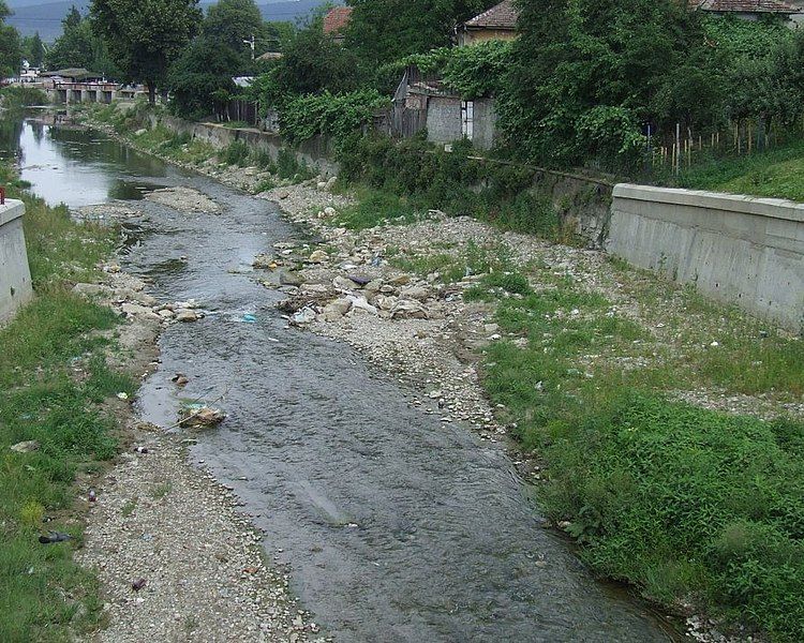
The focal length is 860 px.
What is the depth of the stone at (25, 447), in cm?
1068.0
